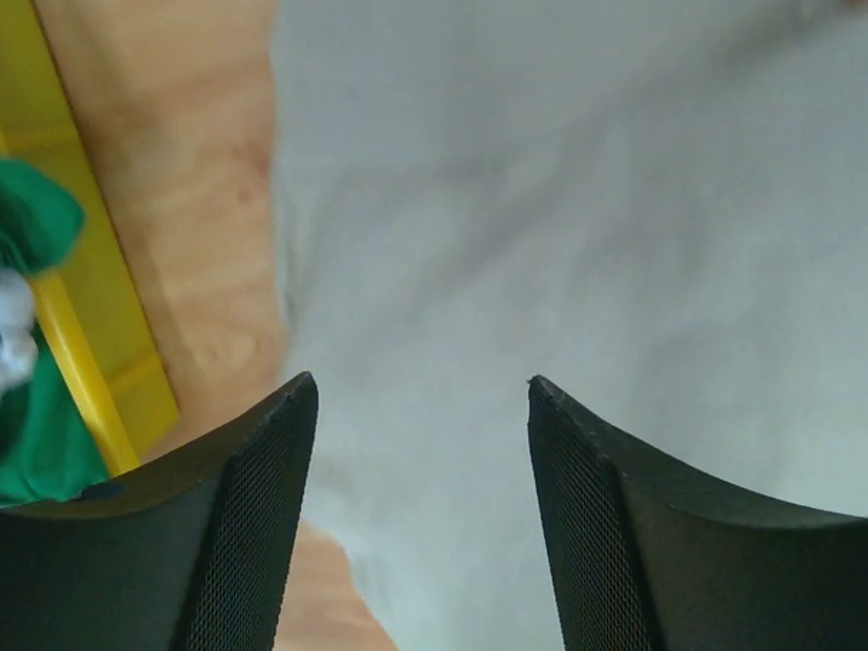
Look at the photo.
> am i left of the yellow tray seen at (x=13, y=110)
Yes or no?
no
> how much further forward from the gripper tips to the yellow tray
approx. 13.6 centimetres
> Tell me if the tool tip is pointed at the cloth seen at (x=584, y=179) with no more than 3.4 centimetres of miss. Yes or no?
no
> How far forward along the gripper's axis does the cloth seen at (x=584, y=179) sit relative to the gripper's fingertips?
approx. 10.0 centimetres
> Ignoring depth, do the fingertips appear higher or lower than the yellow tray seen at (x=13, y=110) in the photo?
lower
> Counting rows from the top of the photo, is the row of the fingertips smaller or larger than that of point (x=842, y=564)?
smaller
